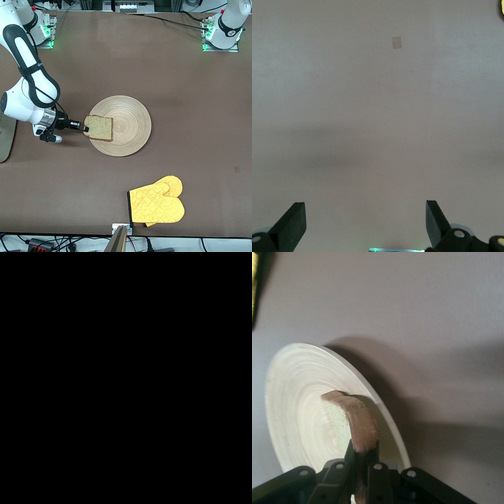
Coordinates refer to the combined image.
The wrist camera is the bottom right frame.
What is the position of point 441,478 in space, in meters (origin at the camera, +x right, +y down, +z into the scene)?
(0.066, 0.105, 0.210)

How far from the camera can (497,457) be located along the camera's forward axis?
170 millimetres

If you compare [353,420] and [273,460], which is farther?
[273,460]

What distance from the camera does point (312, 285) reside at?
0.278 metres

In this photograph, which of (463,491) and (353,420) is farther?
(463,491)

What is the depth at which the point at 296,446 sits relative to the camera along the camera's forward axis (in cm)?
36.6

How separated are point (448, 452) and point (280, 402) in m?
0.283

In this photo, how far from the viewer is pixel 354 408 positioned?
16.8cm

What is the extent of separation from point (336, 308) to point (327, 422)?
0.535 feet

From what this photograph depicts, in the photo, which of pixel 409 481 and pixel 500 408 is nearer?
pixel 409 481

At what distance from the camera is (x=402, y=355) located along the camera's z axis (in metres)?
0.208

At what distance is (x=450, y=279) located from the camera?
0.536 feet

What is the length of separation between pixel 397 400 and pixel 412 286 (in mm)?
117

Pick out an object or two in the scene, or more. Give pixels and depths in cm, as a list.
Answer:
- plate (299, 409): 34.0 cm
- bread (359, 428): 14.9 cm

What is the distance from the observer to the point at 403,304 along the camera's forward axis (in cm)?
19.5

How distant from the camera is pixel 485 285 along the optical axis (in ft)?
0.488

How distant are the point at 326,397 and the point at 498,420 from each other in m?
0.168

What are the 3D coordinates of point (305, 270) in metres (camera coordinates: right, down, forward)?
(-0.101, -0.149, 0.280)
